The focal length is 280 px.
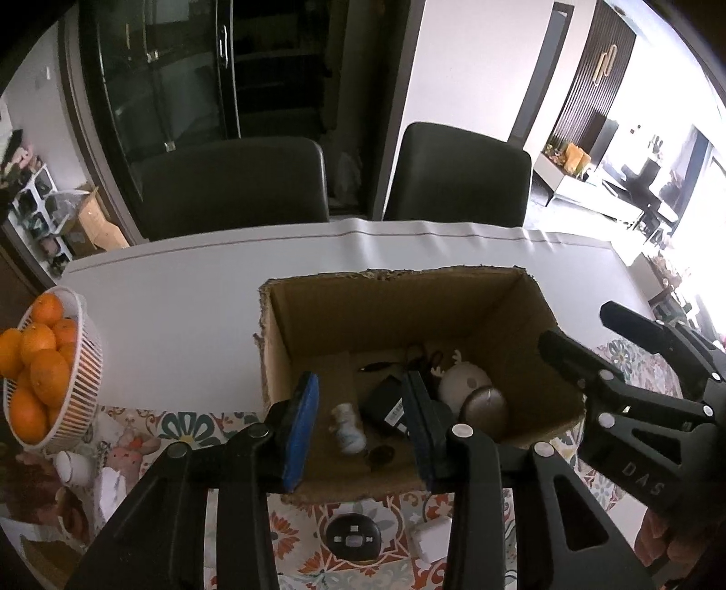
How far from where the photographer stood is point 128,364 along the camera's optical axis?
11.03 inches

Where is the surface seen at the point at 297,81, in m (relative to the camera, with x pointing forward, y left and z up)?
(1.481, 0.448, 1.644)

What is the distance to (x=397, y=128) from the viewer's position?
3.419 ft

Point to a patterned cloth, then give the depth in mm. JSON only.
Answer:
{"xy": [291, 536], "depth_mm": 211}

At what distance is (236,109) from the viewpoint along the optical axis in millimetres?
909

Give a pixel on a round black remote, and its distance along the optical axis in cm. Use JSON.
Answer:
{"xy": [353, 539], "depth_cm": 19.8}

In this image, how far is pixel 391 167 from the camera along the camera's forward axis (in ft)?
4.005

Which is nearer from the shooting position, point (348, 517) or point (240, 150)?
point (348, 517)

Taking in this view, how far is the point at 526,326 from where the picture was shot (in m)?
0.235

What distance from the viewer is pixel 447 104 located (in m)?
0.956

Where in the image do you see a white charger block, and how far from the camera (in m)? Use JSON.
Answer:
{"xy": [431, 540], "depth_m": 0.198}

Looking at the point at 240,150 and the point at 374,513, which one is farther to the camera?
the point at 240,150

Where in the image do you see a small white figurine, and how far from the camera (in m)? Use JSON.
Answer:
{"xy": [348, 429], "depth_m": 0.257}

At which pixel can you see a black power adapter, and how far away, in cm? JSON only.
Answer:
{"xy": [386, 406], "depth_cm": 26.7}

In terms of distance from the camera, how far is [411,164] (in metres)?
0.569

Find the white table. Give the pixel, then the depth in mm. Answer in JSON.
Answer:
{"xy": [182, 309], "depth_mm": 336}

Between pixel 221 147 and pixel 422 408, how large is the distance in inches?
19.74

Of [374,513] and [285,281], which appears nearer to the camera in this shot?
[285,281]

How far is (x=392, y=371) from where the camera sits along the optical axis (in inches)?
12.23

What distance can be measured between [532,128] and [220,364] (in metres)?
3.092

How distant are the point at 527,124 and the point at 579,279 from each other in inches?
103.89

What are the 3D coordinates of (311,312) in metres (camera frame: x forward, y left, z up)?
(0.228, 0.040, -0.003)

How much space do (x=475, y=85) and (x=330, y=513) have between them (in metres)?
1.467
